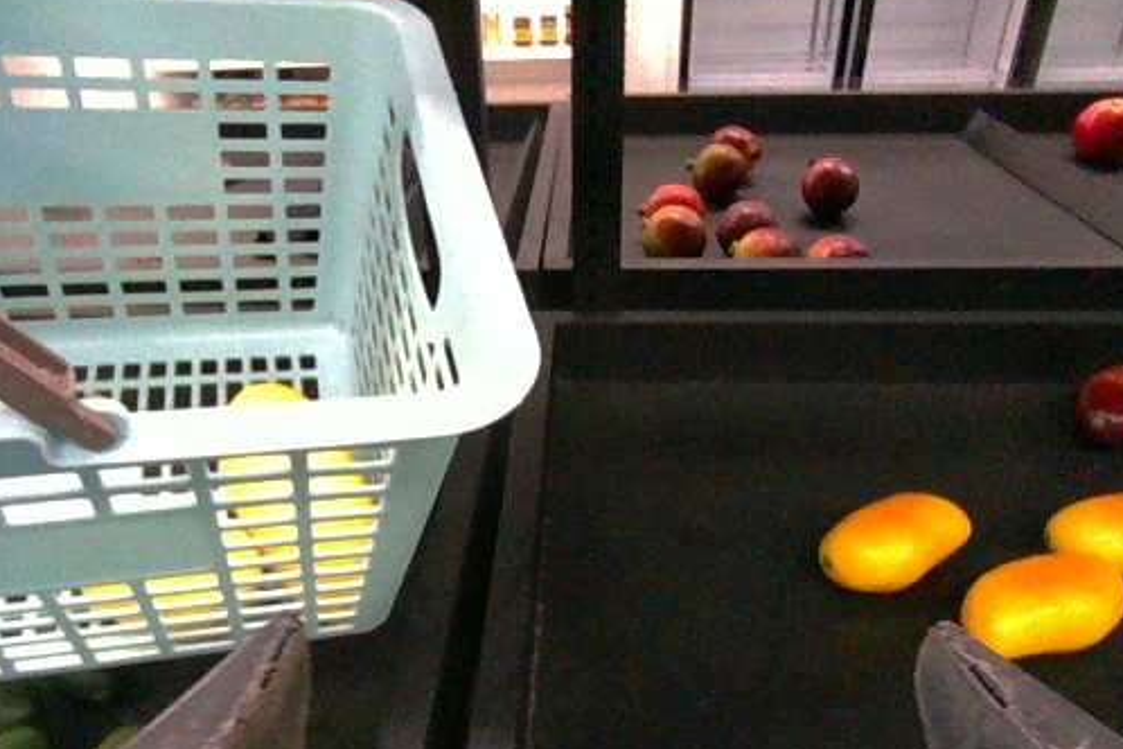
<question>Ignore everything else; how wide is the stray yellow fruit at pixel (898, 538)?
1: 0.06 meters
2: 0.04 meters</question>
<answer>1: 0.06 meters</answer>
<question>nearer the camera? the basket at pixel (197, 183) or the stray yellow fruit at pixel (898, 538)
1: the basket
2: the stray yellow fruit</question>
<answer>1: the basket</answer>
